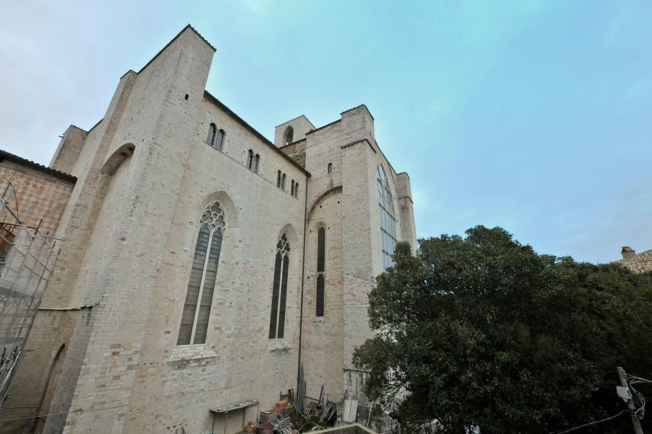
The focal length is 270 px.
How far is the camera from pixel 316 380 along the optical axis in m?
12.0

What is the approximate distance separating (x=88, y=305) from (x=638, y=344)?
15215 mm

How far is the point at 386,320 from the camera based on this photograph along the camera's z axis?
8.13 m

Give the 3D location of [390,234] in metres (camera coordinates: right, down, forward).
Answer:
(3.90, 1.05, 16.48)

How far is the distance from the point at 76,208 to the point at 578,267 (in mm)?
20197

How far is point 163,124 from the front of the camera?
8836 mm

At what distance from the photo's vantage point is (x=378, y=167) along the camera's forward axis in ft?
55.7

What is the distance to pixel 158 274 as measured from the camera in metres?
8.09

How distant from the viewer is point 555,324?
6.61 meters

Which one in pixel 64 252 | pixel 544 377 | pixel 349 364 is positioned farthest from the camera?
pixel 349 364

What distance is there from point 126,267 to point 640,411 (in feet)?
47.5

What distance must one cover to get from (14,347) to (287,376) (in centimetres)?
871

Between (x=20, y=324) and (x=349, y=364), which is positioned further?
(x=349, y=364)

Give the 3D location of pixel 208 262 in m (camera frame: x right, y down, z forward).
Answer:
(-4.32, 1.69, 10.02)

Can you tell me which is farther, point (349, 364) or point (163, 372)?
point (349, 364)

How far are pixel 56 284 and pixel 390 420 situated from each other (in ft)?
39.1

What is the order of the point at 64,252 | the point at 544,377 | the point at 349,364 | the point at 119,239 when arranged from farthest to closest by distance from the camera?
1. the point at 349,364
2. the point at 64,252
3. the point at 119,239
4. the point at 544,377

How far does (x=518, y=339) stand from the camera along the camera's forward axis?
235 inches

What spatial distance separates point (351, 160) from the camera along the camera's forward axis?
48.9 ft

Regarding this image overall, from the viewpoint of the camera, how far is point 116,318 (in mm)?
6816

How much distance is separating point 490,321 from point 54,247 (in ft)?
43.5

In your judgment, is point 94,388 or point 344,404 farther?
point 344,404

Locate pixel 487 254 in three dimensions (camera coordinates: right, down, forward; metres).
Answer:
(4.28, 1.00, 7.20)
